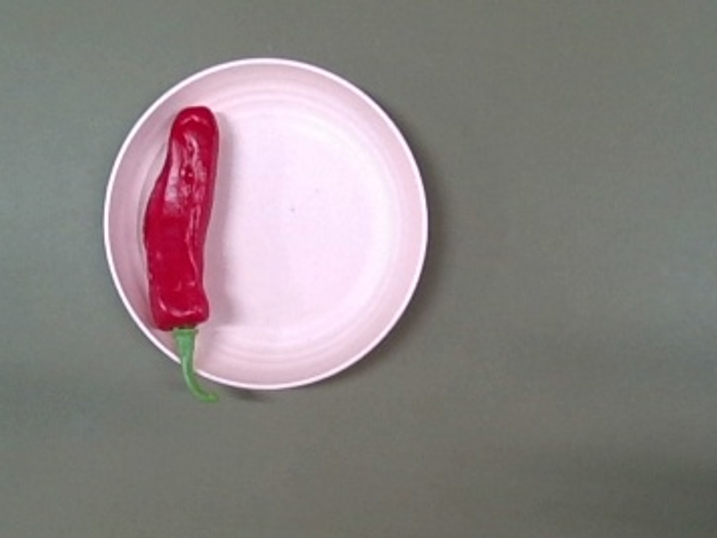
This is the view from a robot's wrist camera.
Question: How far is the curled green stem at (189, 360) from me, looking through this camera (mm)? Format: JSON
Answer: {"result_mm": 472}

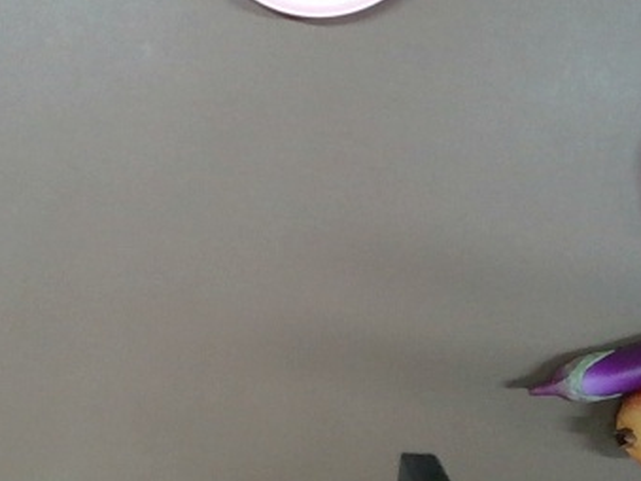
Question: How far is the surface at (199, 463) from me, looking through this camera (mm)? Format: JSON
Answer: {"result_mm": 665}

